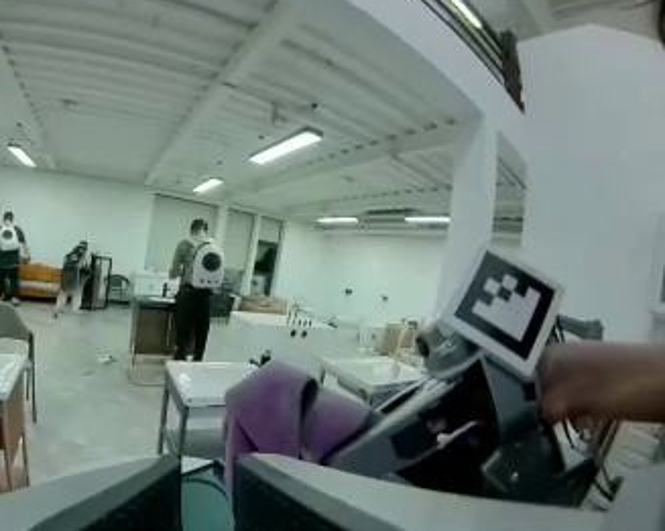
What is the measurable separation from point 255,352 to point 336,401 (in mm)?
3933

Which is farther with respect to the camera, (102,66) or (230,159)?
(230,159)

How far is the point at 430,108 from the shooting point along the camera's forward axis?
2.803 m

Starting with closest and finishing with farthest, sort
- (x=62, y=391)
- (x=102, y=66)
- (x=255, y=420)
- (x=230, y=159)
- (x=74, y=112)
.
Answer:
1. (x=255, y=420)
2. (x=62, y=391)
3. (x=102, y=66)
4. (x=74, y=112)
5. (x=230, y=159)

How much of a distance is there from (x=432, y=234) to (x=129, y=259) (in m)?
5.005

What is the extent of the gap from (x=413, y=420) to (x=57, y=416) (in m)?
2.471

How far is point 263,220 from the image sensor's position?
477.0cm

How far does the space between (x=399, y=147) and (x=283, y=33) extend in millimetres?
1924

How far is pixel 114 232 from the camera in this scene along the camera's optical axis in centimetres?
418.5

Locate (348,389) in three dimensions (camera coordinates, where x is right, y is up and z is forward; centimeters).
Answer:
(13.8, -80.0, 198.6)

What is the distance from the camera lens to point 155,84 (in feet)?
7.882

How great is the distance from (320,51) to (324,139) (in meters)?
1.523

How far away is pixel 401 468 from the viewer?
0.186 metres

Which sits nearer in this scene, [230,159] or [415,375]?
[415,375]

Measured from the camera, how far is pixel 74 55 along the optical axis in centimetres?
173.6

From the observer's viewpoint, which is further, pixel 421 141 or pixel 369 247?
pixel 369 247

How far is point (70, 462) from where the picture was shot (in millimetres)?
1085

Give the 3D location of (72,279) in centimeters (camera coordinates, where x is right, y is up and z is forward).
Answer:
(-400.6, -12.4, 365.5)

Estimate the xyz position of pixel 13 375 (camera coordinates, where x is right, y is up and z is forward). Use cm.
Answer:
(-113.8, -39.5, 66.8)

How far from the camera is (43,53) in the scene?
1.581m

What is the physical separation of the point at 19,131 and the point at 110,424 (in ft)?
14.376

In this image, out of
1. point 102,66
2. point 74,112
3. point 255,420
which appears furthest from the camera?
point 74,112

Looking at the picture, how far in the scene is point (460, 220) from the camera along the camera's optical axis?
7.652 ft
